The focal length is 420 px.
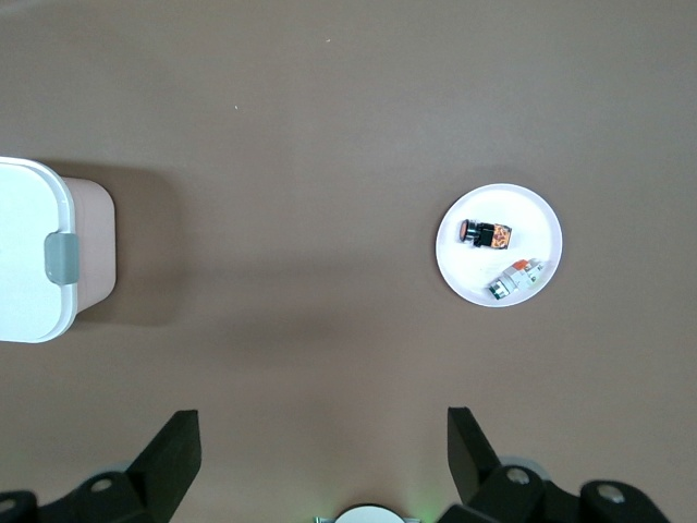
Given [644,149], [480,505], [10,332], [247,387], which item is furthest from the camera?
[247,387]

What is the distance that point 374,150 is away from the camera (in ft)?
2.067

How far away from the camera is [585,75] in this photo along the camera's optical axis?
0.593 m

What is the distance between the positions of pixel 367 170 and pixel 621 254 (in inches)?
15.88

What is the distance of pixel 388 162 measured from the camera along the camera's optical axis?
632mm

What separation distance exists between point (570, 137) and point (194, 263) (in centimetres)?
60.3

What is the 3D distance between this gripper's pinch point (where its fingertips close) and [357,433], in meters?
0.589

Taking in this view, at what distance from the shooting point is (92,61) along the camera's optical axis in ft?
2.081

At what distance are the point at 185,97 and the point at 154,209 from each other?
18.0 cm

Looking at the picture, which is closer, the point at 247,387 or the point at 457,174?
the point at 457,174

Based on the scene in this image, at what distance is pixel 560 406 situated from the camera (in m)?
0.677

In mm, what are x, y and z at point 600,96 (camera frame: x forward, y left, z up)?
(596, -356, 238)

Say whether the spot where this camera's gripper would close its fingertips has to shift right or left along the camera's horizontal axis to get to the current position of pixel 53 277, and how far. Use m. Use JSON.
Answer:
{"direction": "left", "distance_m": 0.367}

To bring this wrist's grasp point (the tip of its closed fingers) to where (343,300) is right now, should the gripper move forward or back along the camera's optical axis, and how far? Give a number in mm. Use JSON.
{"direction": "forward", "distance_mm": 507}

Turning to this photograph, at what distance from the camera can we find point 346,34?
1.984 ft

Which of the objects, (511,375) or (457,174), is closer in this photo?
(457,174)

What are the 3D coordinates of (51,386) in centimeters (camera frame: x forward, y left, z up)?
(73.1, 52.4, -21.5)

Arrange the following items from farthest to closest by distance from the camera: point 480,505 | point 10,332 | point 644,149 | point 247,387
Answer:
point 247,387 > point 644,149 > point 10,332 > point 480,505

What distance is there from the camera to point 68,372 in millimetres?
724

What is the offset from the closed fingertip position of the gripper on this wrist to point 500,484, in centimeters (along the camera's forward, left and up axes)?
(-6.3, -4.7, 0.6)

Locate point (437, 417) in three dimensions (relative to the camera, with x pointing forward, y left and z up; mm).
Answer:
(694, -142, -255)

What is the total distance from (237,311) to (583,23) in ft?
2.172

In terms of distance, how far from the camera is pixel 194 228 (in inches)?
26.28

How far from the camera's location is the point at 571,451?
688 mm

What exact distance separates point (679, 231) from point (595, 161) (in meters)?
0.165

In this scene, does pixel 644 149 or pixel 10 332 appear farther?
pixel 644 149

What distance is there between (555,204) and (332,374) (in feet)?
1.431
